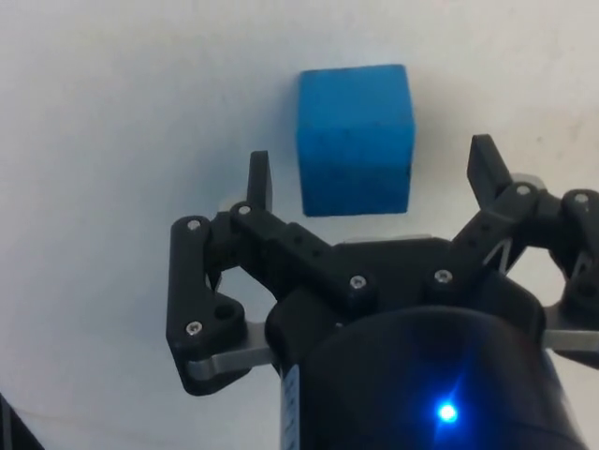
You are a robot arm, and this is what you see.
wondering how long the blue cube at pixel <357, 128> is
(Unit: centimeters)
6.8 centimeters
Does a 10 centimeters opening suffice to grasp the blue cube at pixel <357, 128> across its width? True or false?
true
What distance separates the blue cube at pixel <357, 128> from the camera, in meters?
0.233 meters
